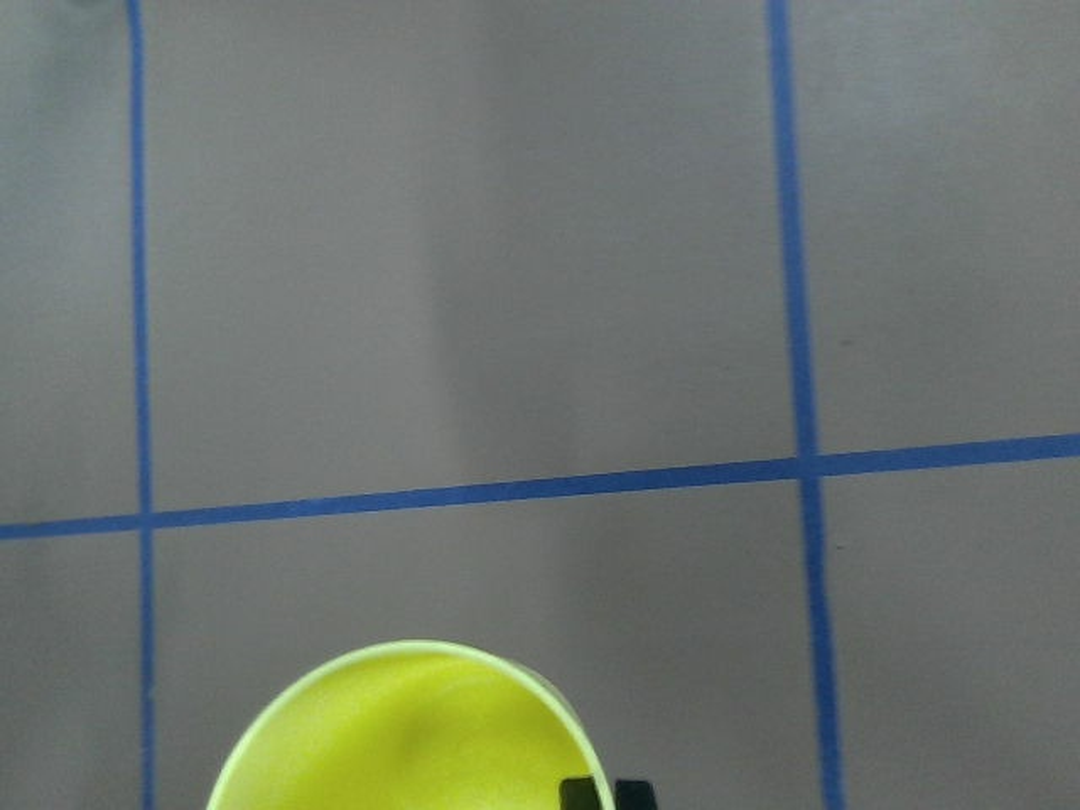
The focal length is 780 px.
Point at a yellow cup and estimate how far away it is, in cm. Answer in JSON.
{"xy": [402, 724], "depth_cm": 21.0}
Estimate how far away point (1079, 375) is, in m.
0.343
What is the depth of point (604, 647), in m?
0.398
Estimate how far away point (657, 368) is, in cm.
40.0
